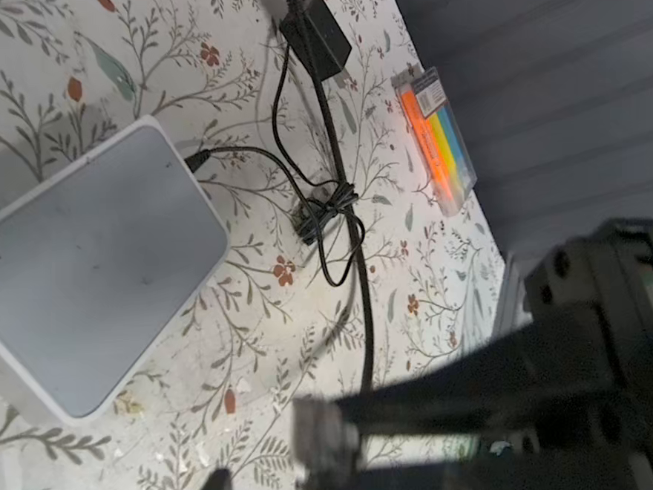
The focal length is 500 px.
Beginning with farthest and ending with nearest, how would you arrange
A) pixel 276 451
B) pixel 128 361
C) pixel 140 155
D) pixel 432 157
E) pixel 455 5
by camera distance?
pixel 455 5 > pixel 432 157 > pixel 276 451 > pixel 140 155 > pixel 128 361

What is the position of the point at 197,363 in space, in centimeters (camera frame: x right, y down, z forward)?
(-6.0, 5.1, 24.0)

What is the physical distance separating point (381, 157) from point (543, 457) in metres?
0.343

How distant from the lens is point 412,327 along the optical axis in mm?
419

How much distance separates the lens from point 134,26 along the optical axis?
246 mm

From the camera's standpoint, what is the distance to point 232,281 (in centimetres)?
26.8

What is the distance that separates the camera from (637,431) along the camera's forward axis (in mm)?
116

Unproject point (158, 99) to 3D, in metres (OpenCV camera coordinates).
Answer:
(-0.085, -0.069, 0.251)

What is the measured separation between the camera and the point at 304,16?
332 millimetres

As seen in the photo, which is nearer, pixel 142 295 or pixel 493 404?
pixel 493 404

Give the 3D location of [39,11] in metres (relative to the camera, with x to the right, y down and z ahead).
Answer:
(-0.121, -0.093, 0.208)

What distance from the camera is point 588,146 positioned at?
58.5 centimetres

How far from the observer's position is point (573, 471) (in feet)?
0.372

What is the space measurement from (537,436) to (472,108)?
0.546 m

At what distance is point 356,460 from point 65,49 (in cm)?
19.7

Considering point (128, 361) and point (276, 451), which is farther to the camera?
point (276, 451)

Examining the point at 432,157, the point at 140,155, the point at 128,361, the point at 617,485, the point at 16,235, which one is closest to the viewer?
the point at 617,485

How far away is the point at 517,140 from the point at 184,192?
19.94 inches

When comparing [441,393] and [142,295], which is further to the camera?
[142,295]

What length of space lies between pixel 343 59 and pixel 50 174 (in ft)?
0.751

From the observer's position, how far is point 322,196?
1.156ft

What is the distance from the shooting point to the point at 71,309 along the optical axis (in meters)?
0.175

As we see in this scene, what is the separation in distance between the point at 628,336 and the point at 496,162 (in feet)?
1.807
